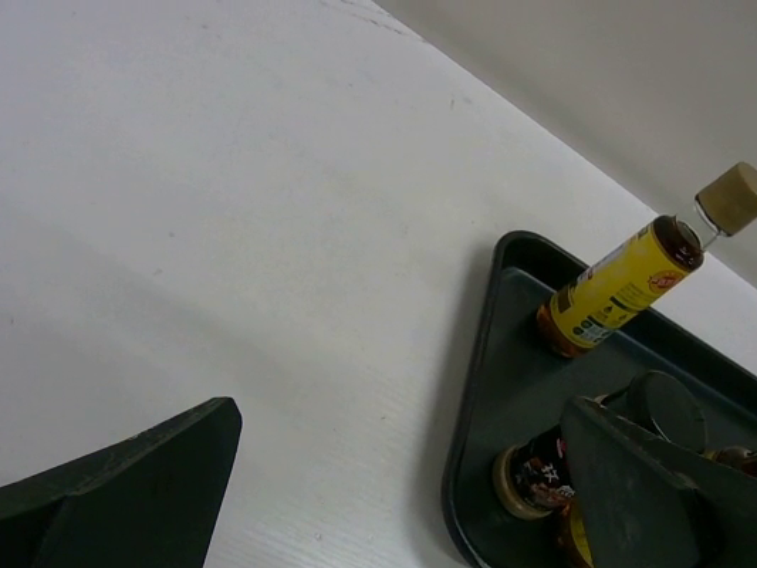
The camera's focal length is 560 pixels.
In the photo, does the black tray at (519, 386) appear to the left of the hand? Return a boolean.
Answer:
false
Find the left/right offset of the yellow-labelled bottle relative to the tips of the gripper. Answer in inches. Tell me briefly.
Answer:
Should be 4.9 in to the right.
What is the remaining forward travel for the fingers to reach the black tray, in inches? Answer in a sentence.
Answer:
It's 4.7 in.
